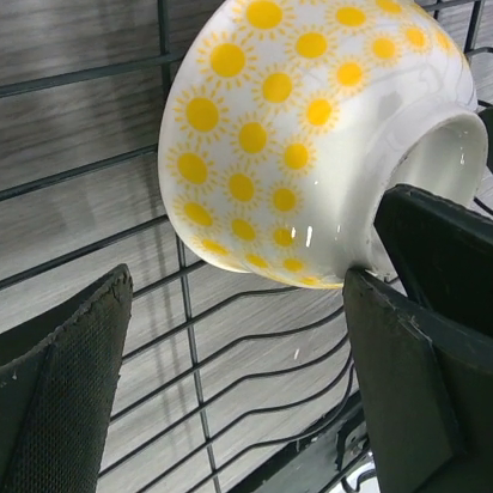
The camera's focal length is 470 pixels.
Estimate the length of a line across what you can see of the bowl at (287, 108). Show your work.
Physical span ≈ 10.2 cm
Edges: (191, 250), (435, 22)
Span in pixels = √((435 - 191)² + (250 - 22)²) = 334 px
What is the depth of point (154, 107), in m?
0.159
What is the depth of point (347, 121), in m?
0.118
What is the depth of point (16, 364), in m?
0.074
